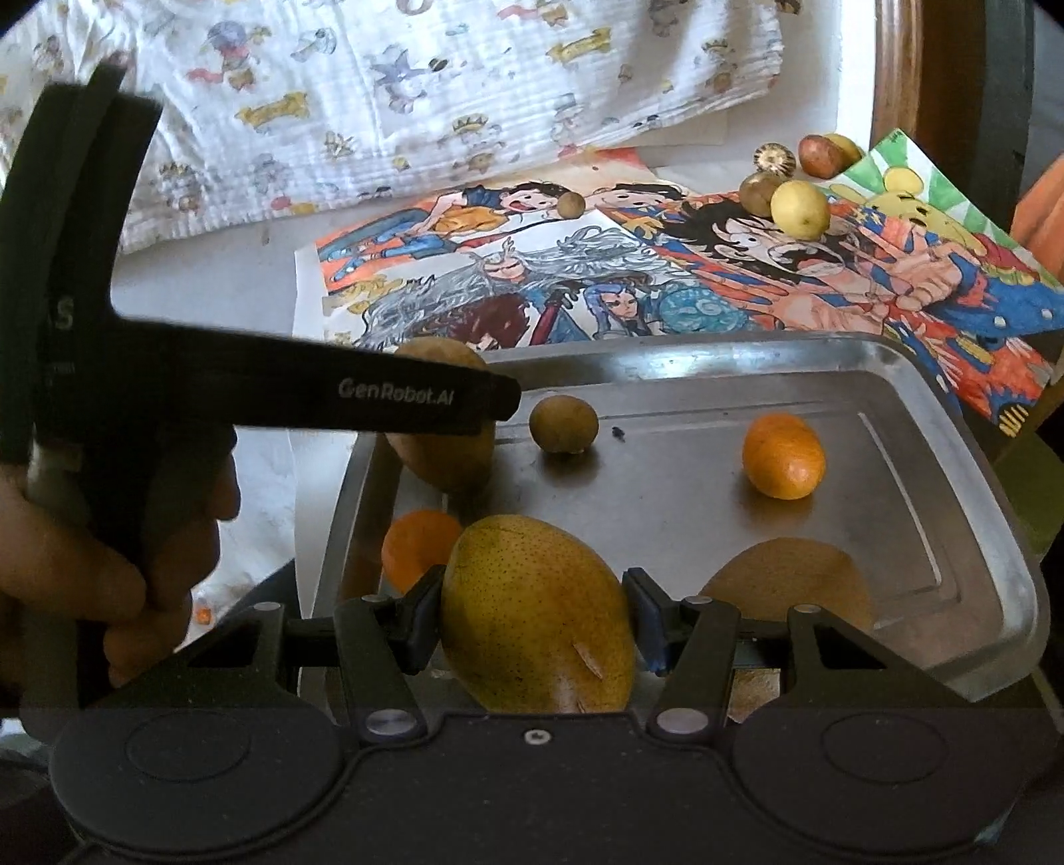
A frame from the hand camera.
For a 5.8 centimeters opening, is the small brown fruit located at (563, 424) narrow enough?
yes
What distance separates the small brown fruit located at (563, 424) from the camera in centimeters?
21.1 centimeters
